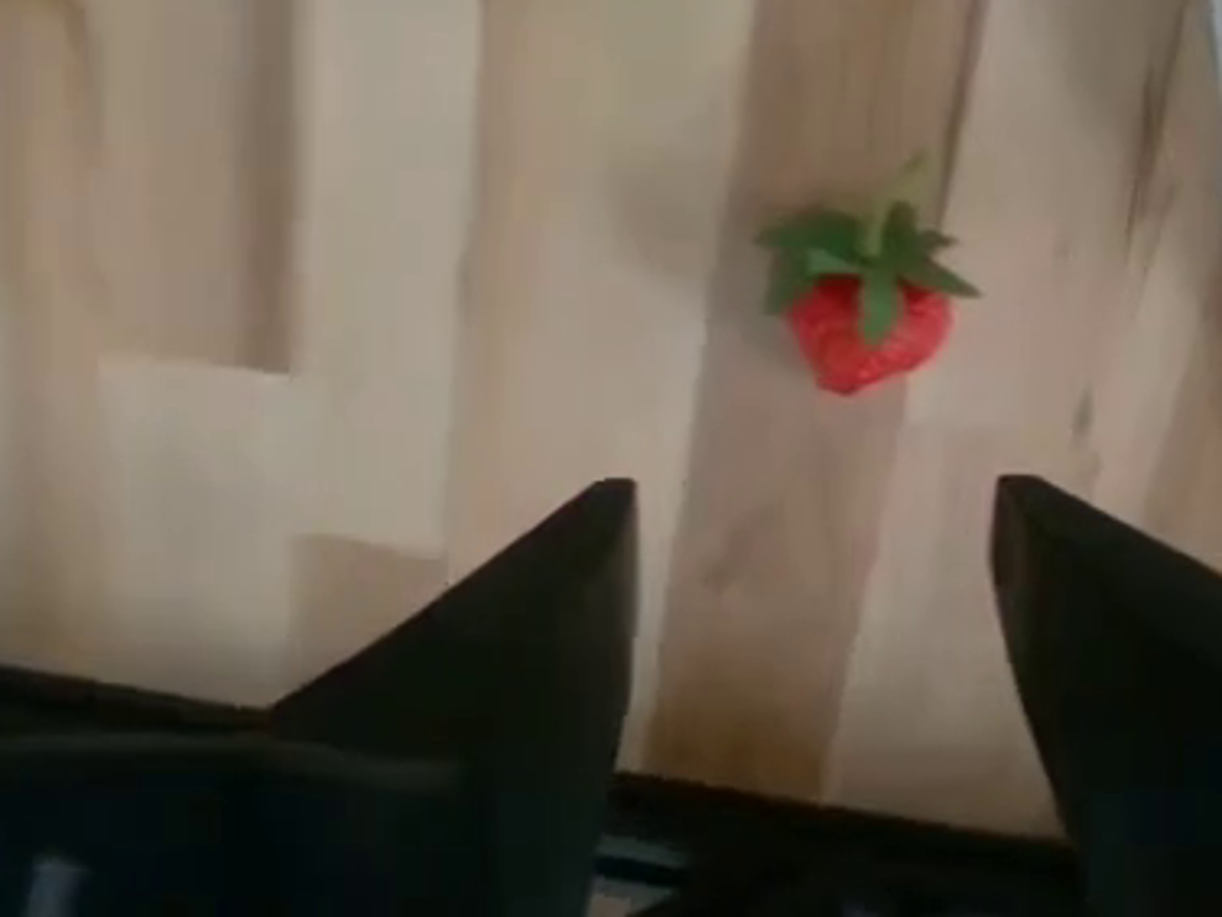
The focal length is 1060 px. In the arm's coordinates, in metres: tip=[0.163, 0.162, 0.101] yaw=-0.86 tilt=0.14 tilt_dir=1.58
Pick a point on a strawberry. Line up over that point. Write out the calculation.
Strawberry: at (869, 310)
Where the gripper would land: (839, 321)
Gap right in the image: about 0.005 m
Gap up in the image: about 0.002 m
Image right, in the arm's axes = (cos(yaw), sin(yaw)) = (cos(-0.86), sin(-0.86)) = (0.652, -0.758)
Image up, in the arm's axes = (-sin(yaw), cos(yaw)) = (0.758, 0.652)
Move = gap right * image right + gap up * image up = 0.005 * (0.652, -0.758) + 0.002 * (0.758, 0.652) = (0.005, -0.002) m
Target = tip + move = (0.163, 0.162) + (0.005, -0.002) = (0.168, 0.160) m
Length of the move = sqrt(0.005^2 + (-0.002)^2) = 0.005 m
Lined up before the move (within 0.02 m)? 0.005 < 0.02, so yes
